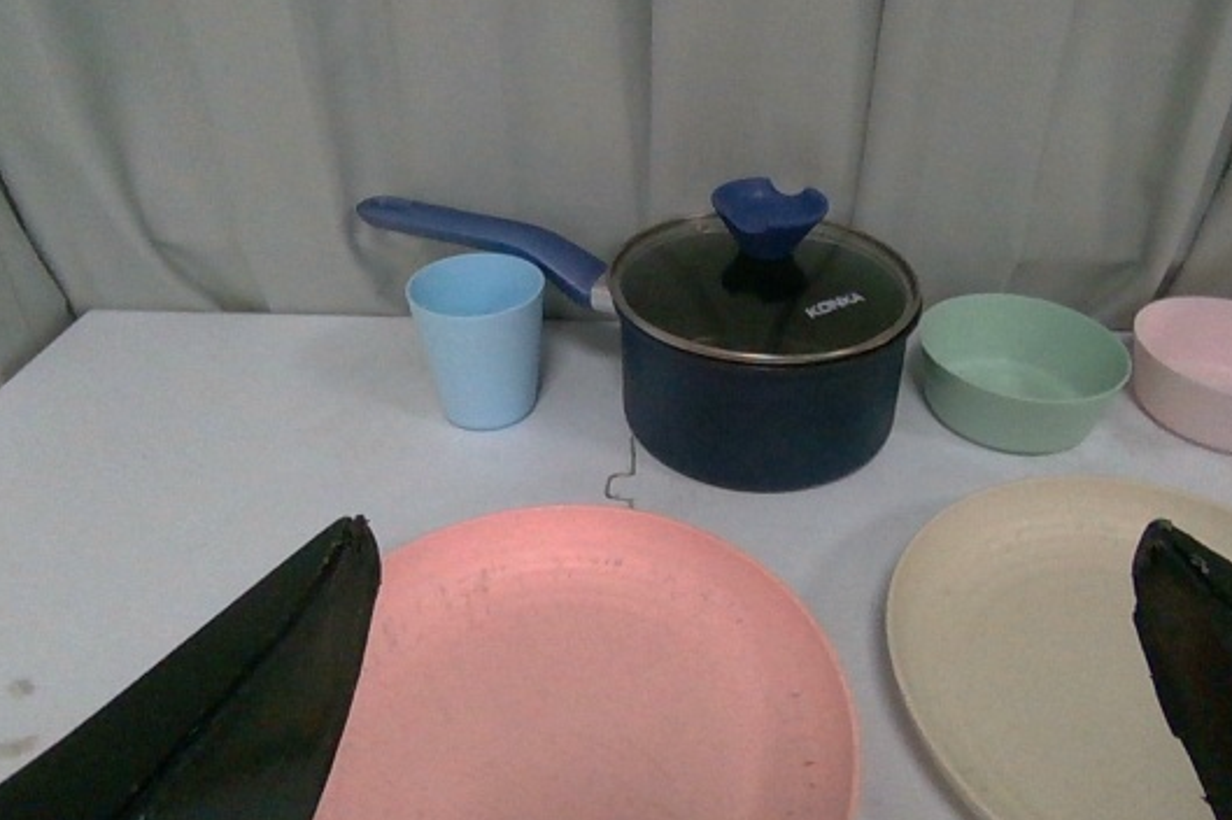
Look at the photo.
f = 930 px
Operator: Can I get the width of the light blue cup seen at 490,352? (Unit: mm) Roughly is fine.
Robot: Approx. 64 mm
Operator: So how far away from us is the cream plate seen at 1021,672 in this picture? (Unit: mm) Roughly is fine.
Robot: Approx. 392 mm
Operator: Length of the light blue cup seen at 490,352 (longest side)? (Unit: mm) Roughly is fine.
Robot: Approx. 103 mm
Operator: i need the depth for the pink plate seen at 597,690
(Unit: mm) Roughly is fine.
Robot: Approx. 384 mm
Operator: How far would I have to move to get from the lid seen at 841,294 to the cream plate seen at 1021,672 in a straight line? (Unit: mm) Roughly is fine.
Robot: Approx. 200 mm
